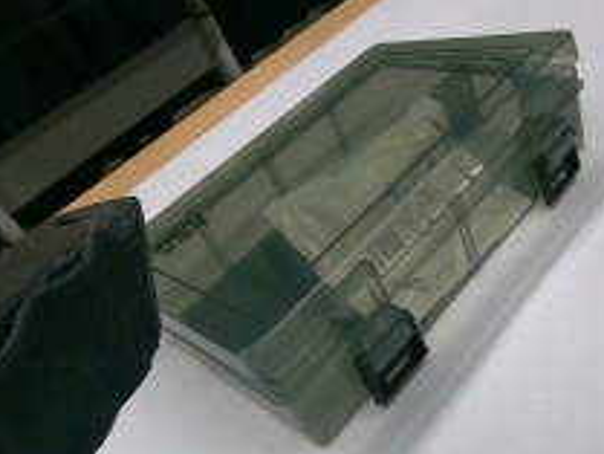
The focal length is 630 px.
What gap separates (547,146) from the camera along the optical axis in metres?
0.26

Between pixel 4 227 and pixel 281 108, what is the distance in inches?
53.96

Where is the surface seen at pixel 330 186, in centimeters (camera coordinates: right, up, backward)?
(1.4, 1.7, -27.2)

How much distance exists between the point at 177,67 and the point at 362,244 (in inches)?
71.48

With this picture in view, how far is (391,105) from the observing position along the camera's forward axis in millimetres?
363

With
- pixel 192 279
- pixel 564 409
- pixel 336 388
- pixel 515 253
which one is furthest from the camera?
pixel 192 279

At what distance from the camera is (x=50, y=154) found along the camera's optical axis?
1.74m

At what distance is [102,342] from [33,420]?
0.045ft

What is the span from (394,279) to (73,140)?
169.6 cm

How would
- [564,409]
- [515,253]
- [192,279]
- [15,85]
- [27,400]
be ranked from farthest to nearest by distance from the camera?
[15,85]
[192,279]
[515,253]
[564,409]
[27,400]

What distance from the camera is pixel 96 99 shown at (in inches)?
70.48

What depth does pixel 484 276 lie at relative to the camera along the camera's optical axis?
255 millimetres

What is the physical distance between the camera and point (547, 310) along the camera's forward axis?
22.6 centimetres

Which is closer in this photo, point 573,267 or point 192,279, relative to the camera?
point 573,267

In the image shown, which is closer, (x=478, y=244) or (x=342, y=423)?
(x=342, y=423)

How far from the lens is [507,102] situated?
24.4 centimetres

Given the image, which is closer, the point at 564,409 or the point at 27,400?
the point at 27,400

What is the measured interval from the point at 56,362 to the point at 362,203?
19.6cm

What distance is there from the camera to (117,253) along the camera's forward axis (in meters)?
0.09

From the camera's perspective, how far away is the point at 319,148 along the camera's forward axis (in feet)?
1.16

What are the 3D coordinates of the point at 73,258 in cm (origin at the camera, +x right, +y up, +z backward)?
(-2.7, -0.4, -8.1)

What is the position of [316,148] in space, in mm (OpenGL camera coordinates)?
(10, 43, -351)

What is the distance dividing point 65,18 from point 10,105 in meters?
0.28
